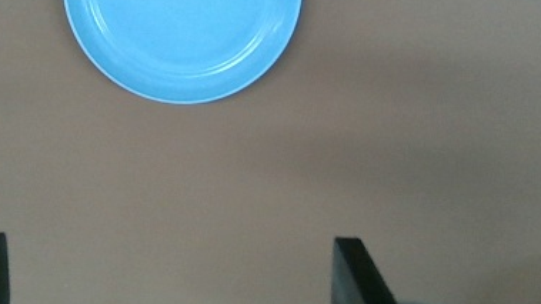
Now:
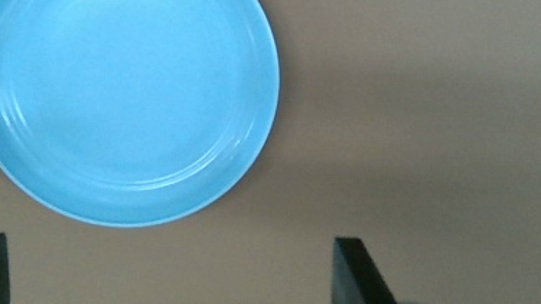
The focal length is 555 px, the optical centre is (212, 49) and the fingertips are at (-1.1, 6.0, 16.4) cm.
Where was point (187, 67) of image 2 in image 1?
out of view
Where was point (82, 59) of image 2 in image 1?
out of view
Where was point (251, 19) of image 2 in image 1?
out of view
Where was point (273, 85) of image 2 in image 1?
out of view
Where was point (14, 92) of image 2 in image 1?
[98, 0]
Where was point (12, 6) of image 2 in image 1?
out of view
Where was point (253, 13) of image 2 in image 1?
out of view
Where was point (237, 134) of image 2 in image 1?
[267, 34]
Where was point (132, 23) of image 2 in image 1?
out of view
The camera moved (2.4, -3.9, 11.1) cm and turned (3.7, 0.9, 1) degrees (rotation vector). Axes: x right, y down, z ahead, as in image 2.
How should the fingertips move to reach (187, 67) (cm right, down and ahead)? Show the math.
In image 1: out of view, so can't triangulate
Estimated depth ≈ 36.5 cm
Right of the camera = (x - centre x) × depth / focal length = (187 - 212) × 36.5 / 555 = -1.6 cm
Down from the camera = (y - centre y) × depth / focal length = (67 - 49) × 36.5 / 555 = 1.2 cm
Offset = (right, down, depth) - fingertips = (-1.6, 1.2, 36.5) - (-1.1, 6.0, 16.4) = (-0.5, -4.8, 20.1) cm
Between the fingers? no
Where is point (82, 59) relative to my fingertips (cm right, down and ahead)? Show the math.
In image 1: out of view, so can't triangulate
Estimated depth ≈ 36.4 cm
Right of the camera = (x - centre x) × depth / focal length = (82 - 212) × 36.4 / 555 = -8.5 cm
Down from the camera = (y - centre y) × depth / focal length = (59 - 49) × 36.4 / 555 = 0.7 cm
Offset = (right, down, depth) - fingertips = (-8.5, 0.7, 36.4) - (-1.1, 6.0, 16.4) = (-7.4, -5.3, 20.0) cm
Between the fingers? no
